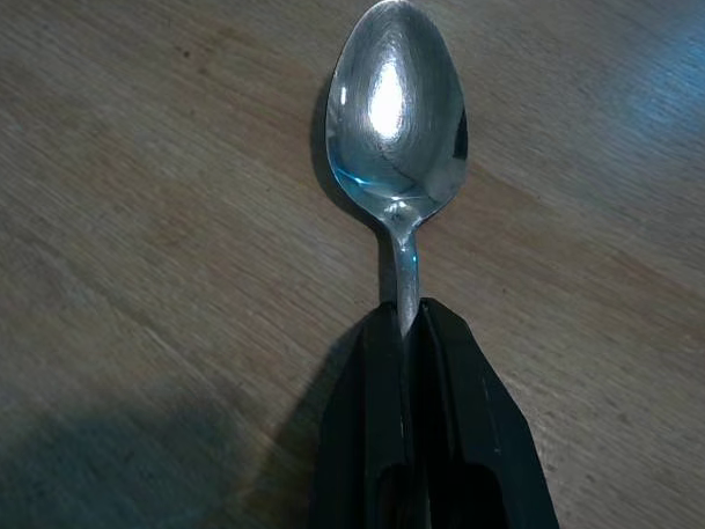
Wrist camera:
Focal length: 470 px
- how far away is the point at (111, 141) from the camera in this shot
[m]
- 0.113 m
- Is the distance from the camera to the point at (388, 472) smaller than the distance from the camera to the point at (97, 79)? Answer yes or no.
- yes
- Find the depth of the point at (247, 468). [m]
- 0.090 m
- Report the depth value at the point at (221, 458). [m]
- 0.090 m
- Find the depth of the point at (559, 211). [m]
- 0.115 m
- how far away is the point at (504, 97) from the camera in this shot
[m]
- 0.127 m
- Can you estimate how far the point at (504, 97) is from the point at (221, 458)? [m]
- 0.112 m
